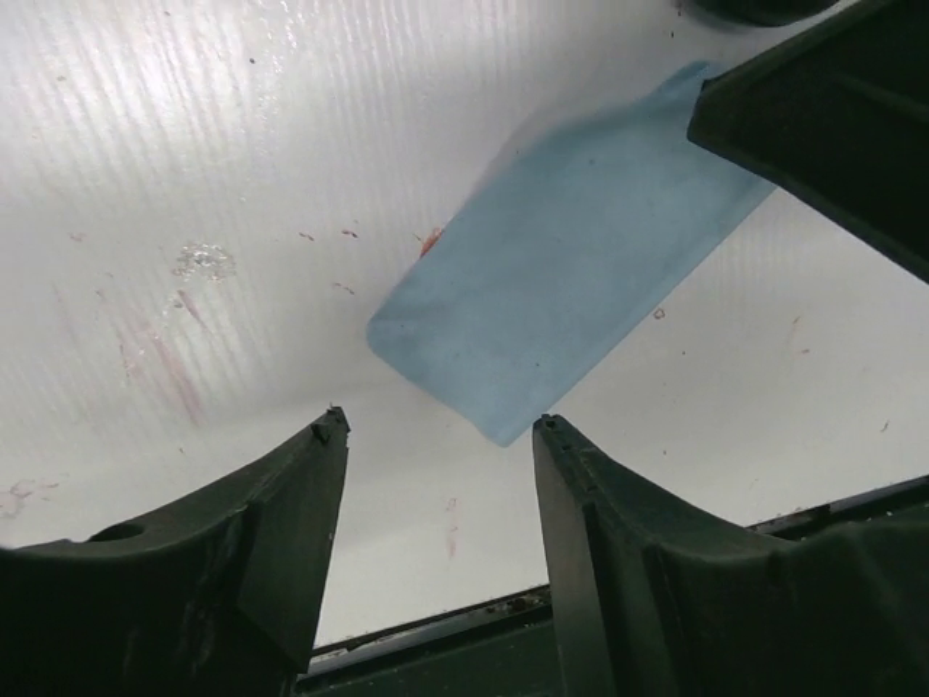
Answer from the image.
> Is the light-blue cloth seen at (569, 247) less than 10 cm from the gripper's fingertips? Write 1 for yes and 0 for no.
1
